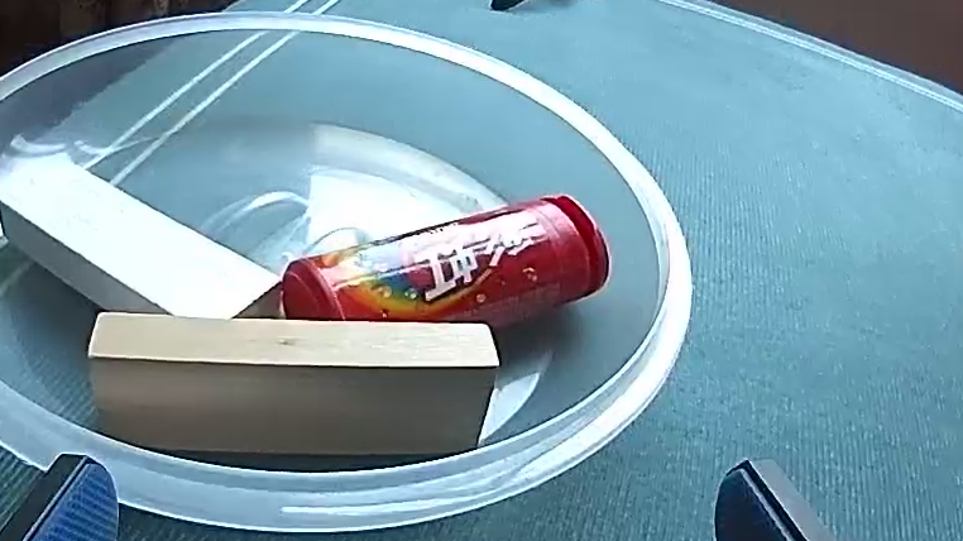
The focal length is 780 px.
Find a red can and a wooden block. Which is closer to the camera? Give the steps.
Red can: pixel (504, 266), depth ≈ 20.2 cm
Wooden block: pixel (173, 386), depth ≈ 15.7 cm
Compare the depths: 15.7 < 20.2
Closer: wooden block
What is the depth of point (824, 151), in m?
0.365
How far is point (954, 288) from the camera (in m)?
0.279
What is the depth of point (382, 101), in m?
0.302
